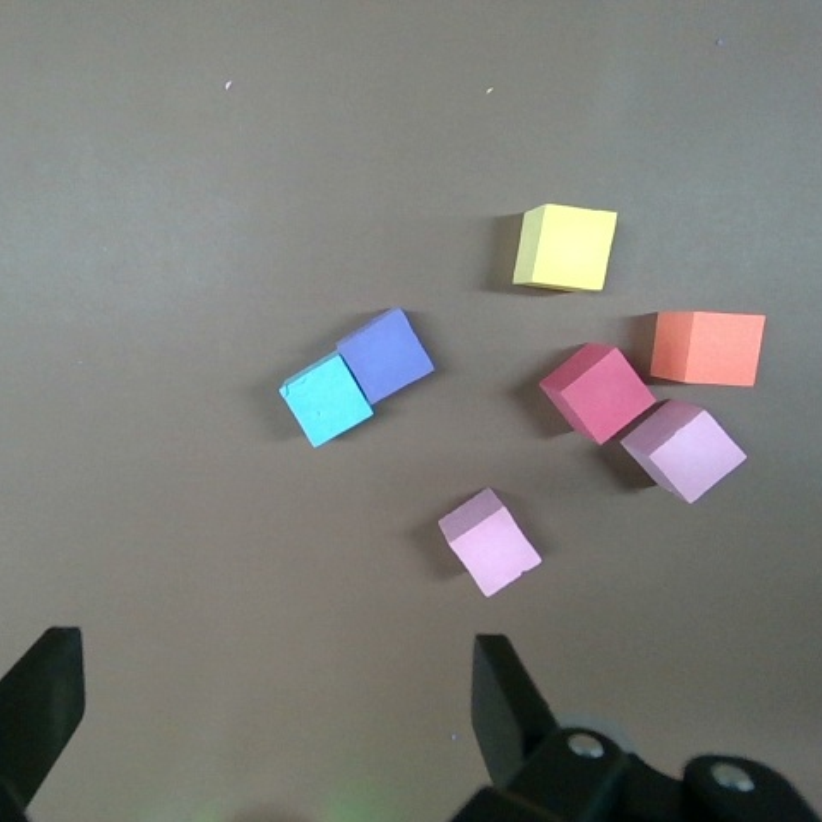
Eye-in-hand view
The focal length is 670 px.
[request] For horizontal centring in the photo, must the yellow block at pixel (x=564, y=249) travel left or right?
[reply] left
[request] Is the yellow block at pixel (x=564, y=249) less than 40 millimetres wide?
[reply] no
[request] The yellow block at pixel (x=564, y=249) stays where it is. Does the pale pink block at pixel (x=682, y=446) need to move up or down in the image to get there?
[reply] up
